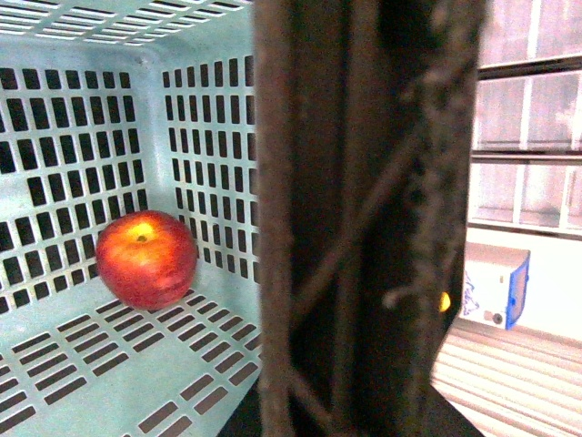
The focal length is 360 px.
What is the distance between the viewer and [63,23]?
0.20m

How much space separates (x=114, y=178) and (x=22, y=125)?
0.243 feet

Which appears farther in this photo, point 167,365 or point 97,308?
point 97,308

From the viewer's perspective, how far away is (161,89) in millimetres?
290

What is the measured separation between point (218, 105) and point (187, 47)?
1.69 inches

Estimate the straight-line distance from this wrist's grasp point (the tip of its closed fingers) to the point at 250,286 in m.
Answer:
0.21

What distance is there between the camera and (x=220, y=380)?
9.51 inches

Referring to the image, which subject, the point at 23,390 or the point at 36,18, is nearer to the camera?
the point at 36,18

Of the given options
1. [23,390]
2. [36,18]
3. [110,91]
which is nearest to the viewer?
[36,18]

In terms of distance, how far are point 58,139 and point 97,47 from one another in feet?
0.24

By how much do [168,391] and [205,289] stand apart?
0.10m

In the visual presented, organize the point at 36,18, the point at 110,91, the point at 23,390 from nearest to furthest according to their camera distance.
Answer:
the point at 36,18
the point at 23,390
the point at 110,91

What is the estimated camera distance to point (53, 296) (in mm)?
285

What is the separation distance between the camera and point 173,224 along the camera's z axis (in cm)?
29.0

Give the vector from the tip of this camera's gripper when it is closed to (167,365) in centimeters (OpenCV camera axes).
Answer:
(-9.5, 7.9, 15.1)

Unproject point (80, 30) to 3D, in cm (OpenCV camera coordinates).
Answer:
(-12.8, -11.7, 22.0)

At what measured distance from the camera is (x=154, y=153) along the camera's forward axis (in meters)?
0.32

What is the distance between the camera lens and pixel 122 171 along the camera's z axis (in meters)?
0.31

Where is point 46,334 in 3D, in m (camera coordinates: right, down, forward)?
(-0.192, 0.088, 0.284)

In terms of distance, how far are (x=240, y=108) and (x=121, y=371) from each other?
20.3 centimetres

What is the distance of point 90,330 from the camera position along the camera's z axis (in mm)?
285

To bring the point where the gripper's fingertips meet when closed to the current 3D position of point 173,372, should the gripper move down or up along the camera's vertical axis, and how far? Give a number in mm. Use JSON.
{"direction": "down", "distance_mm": 82}

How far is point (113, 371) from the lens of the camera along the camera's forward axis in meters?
0.25

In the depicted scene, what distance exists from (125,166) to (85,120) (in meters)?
0.05

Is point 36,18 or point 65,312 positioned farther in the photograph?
point 65,312

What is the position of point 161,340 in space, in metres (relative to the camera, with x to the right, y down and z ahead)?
(-0.098, 0.090, 0.274)
